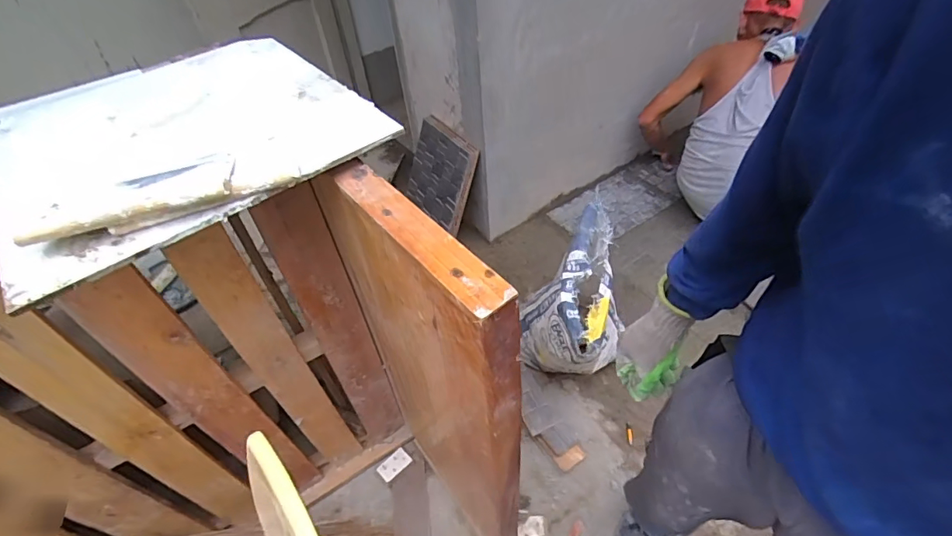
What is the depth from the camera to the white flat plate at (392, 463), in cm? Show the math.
Edge pixels: (380, 477), (407, 453)
True size across the line of sight ≈ 9.6 cm
Size in the image = sqrt((407 - 380)^2 + (477 - 453)^2) = 36 px
Focal length ≈ 480 px
Distance from the camera = focal length * true size / size in the image = 480 * 9.6 / 36 = 128.0 cm
